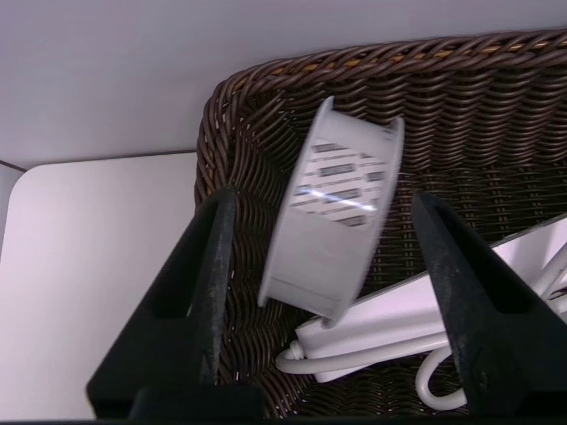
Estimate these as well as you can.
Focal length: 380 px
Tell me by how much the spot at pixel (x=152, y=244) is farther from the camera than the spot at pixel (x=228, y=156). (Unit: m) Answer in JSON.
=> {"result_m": 0.125}
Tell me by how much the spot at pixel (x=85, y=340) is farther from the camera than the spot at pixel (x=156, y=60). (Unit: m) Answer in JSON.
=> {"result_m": 0.098}
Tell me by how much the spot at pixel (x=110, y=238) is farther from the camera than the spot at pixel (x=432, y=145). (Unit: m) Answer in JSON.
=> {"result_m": 0.086}
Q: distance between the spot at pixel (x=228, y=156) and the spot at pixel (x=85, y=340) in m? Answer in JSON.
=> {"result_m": 0.212}
